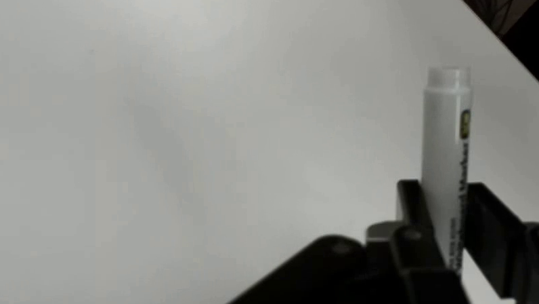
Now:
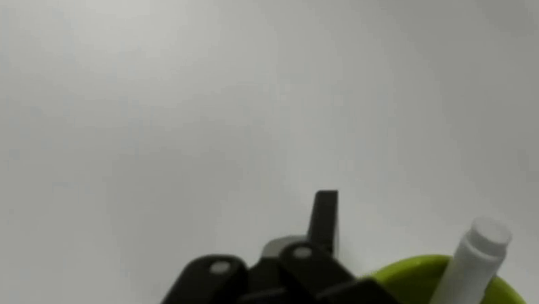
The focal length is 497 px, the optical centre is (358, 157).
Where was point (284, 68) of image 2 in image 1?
[263, 190]
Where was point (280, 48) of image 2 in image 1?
[259, 172]
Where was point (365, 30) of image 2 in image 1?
[331, 141]
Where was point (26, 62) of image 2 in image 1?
[68, 222]
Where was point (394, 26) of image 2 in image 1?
[356, 131]
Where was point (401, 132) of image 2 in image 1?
[364, 230]
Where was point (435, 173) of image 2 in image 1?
hidden
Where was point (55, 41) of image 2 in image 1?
[86, 201]
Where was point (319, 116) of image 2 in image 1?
[294, 227]
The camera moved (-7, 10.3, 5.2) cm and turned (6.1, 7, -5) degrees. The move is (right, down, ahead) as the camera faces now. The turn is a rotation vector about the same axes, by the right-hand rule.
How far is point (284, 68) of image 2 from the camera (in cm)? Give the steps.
In image 1: (263, 190)
Lens distortion: small
Without the rotation = (263, 190) rotated by (-6.1, -7, 5) degrees = (192, 234)
Shift in y = 234 - 68 = 166 px
Pixels from centre = 234 - 157 = 77 px
Depth = (focal length * move down - pixels from centre * move ahead) / shift = (497 * 10.3 - 77 * 5.2) / 166 = (5119.1 - 400.4) / 166 = 4718.7 / 166 = 28.4 cm
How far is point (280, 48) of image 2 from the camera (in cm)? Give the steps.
In image 1: (259, 172)
Lens distortion: small
Without the rotation = (259, 172) rotated by (-6.1, -7, 5) degrees = (190, 215)
Shift in y = 215 - 48 = 167 px
Pixels from centre = 215 - 157 = 58 px
Depth = (focal length * move down - pixels from centre * move ahead) / shift = (497 * 10.3 - 58 * 5.2) / 167 = (5119.1 - 301.6) / 167 = 4817.5 / 167 = 28.8 cm
